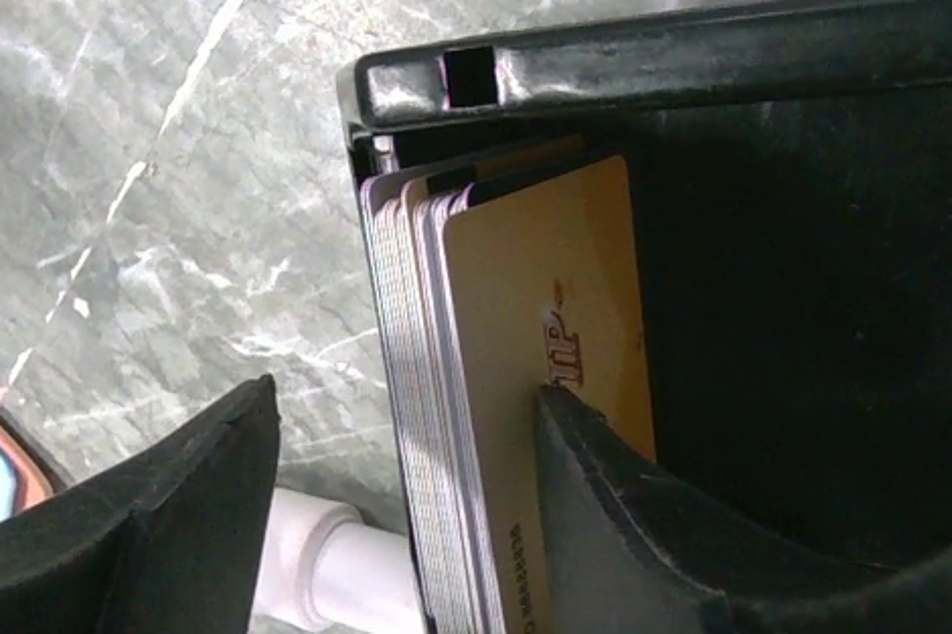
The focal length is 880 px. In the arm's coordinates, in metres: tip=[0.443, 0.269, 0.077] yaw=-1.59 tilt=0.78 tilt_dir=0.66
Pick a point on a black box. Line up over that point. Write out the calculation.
Black box: pixel (880, 33)
Spot straight below the gripper: (549, 310)
Error right in the image ≈ 0.066 m
Error up in the image ≈ 0.060 m
Image right, in the arm's axes = (cos(yaw), sin(yaw)) = (cos(-1.59), sin(-1.59)) = (-0.019, -1.000)
Image up, in the arm's axes = (-sin(yaw), cos(yaw)) = (1.000, -0.019)
Move = error right × image right + error up × image up = 0.066 × (-0.019, -1.000) + 0.060 × (1.000, -0.019) = (0.059, -0.067) m
New position = tip + move = (0.443, 0.269) + (0.059, -0.067) = (0.502, 0.202) m
Distance to move = √(0.059² + (-0.067)²) = 0.089 m
Lined up before moving (within 0.02 m)? 0.089 ≥ 0.02, so no
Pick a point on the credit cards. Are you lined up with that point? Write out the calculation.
Credit cards: pixel (428, 314)
Spot straight below the gripper: (549, 310)
Error right in the image ≈ 0.010 m, after correcting for the viewing angle (in raw pixels, the point is left of the landing spot)
Error up in the image ≈ 0.019 m
Image right, in the arm's axes = (cos(yaw), sin(yaw)) = (cos(-1.59), sin(-1.59)) = (-0.019, -1.000)
Image up, in the arm's axes = (-sin(yaw), cos(yaw)) = (1.000, -0.019)
Move = error right × image right + error up × image up = 0.010 × (-0.019, -1.000) + 0.019 × (1.000, -0.019) = (0.019, -0.010) m
New position = tip + move = (0.443, 0.269) + (0.019, -0.010) = (0.462, 0.259) m
Distance to move = √(0.019² + (-0.010)²) = 0.021 m
Lined up (within 0.02 m)? 0.021 ≥ 0.02, so no
